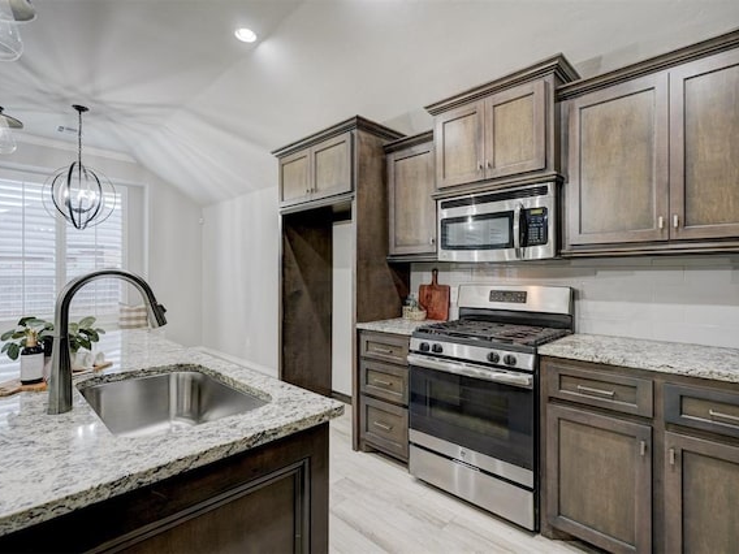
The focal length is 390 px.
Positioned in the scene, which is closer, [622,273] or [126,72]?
[622,273]

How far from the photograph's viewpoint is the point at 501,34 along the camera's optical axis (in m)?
2.27

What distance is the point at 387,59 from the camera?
2.65 meters

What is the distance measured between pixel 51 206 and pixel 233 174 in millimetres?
2458

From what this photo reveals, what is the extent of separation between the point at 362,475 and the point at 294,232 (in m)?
2.19

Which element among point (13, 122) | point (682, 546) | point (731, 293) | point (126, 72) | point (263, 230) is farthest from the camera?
point (263, 230)

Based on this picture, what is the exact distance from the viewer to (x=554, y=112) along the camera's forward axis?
2.21m

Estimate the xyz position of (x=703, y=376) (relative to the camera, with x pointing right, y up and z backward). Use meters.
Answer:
(1.35, -0.40, -1.59)

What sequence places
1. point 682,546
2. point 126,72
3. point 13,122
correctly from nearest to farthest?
point 682,546
point 13,122
point 126,72

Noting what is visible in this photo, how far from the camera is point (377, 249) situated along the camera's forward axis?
3.10 metres

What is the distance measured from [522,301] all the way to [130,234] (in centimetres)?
567

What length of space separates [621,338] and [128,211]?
634 cm

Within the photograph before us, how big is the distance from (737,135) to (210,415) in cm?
254

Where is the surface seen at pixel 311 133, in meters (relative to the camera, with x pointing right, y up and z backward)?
(-0.53, 1.31, -3.54)

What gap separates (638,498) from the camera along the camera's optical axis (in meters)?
1.74

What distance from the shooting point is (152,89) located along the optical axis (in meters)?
3.67

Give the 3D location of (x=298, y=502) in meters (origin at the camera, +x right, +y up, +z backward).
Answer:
(-0.19, -0.59, -1.02)

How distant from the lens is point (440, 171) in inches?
104

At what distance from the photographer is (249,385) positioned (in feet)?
4.32

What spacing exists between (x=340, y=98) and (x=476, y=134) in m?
1.25

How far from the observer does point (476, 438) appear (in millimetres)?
2220

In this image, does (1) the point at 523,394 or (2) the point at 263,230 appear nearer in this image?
(1) the point at 523,394

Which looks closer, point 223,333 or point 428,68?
point 428,68
